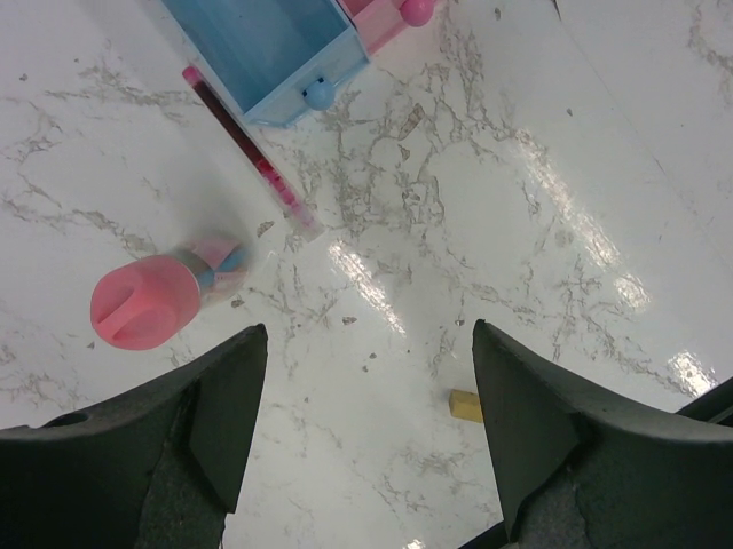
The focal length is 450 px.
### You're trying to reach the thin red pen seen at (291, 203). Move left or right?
Left.

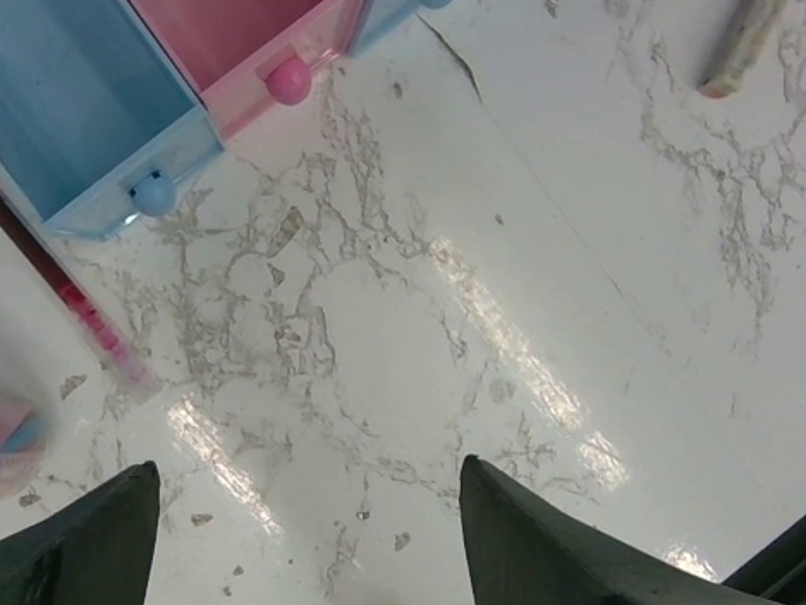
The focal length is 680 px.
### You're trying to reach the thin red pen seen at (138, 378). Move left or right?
Left.

